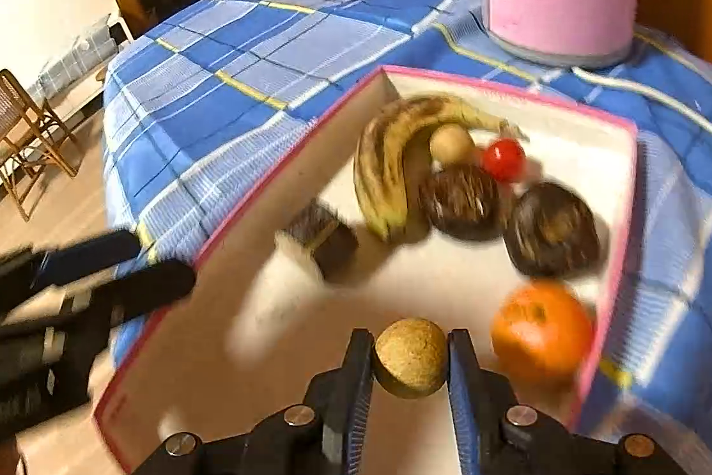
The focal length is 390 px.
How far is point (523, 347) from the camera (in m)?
0.137
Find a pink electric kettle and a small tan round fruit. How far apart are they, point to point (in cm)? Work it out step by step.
Pink electric kettle: at (543, 15), depth ~ 26.2 cm
Small tan round fruit: at (411, 353), depth ~ 10.6 cm
Gap in the image plane ~ 23.1 cm
Depth gap = 26.2 - 10.6 = 15.6 cm
Total distance = sqrt(gap in the image plane**2 + depth gap**2) = sqrt(23.1**2 + 15.6**2) = 27.9 cm
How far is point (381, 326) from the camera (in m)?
0.179
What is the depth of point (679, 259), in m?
0.158
